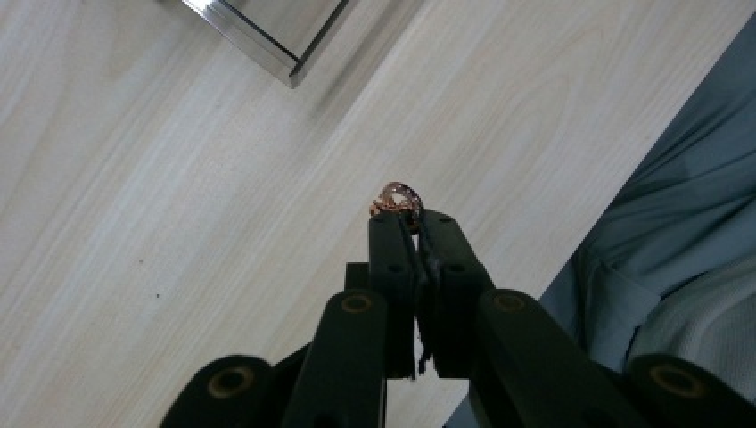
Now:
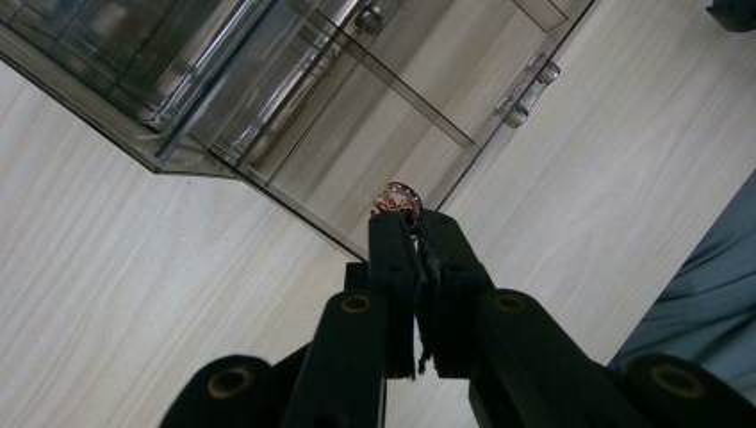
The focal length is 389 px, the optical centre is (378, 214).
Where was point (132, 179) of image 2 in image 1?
out of view
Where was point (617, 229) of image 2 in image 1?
[600, 70]
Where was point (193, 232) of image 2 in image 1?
[93, 62]
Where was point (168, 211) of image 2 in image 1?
[60, 34]
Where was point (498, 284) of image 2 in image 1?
[460, 133]
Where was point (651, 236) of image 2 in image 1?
[639, 80]
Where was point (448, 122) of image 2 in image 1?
out of view
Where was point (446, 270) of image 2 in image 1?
on the gripper
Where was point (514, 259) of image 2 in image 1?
[478, 103]
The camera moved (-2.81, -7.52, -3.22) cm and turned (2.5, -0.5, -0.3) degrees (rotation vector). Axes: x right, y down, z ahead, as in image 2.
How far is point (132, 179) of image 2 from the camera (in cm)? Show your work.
In image 1: out of view, so can't triangulate
Depth ≈ 21.4 cm
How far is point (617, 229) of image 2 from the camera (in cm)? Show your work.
In image 1: (600, 70)
Lens distortion: small
With the camera's turn undone = (600, 70) rotated by (-2.5, 0.5, 0.3) degrees = (602, 89)
Parallax in y = 89 − 229 = -140 px
Pixels from centre = 89 − 214 = -125 px
Depth = (focal length × move down − pixels from centre × move ahead) ÷ parallax = (389 × (-7.52) − (-125) × (-3.22)) ÷ (-140) = (-2925.28 − 402.5) ÷ (-140) = -3327.78 ÷ (-140) = 23.8 cm
